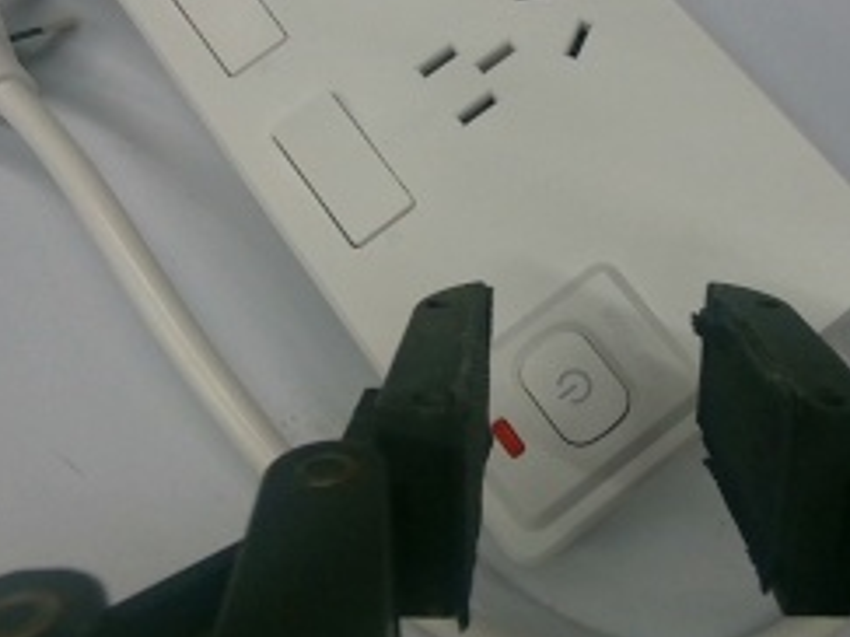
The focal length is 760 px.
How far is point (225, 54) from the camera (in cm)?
14.8
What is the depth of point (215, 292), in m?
0.164
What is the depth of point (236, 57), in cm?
14.8
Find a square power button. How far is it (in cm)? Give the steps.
Pixel: (571, 379)
Endpoints: (538, 341), (607, 429)
Size in the image = √((607 − 538)² + (429 − 341)²) = 112 px
Physical size ≈ 1.8 cm
Depth = focal length × physical size ÷ size in the image = 760 × 1.8 ÷ 112 = 12.2 cm
